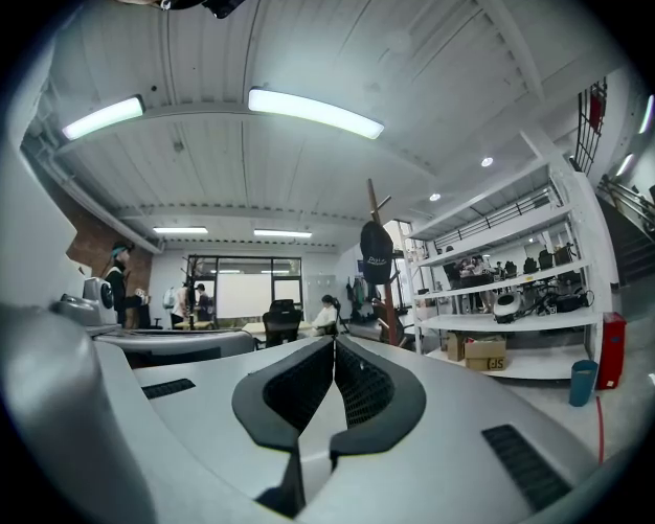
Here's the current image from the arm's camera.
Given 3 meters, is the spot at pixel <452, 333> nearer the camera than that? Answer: yes
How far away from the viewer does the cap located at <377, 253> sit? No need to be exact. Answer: 0.6 meters
